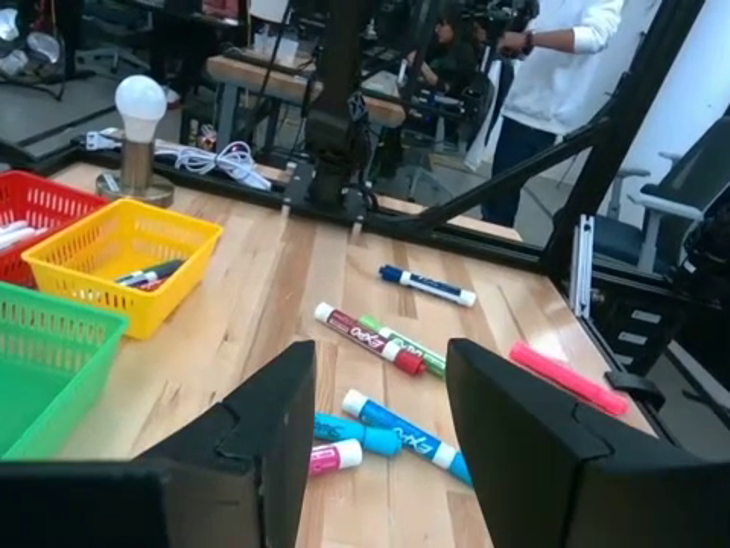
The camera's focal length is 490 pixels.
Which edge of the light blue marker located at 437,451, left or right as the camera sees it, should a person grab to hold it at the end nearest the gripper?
left
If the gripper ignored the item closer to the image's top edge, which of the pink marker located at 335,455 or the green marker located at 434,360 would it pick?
the pink marker
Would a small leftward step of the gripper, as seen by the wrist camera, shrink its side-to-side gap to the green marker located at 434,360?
no
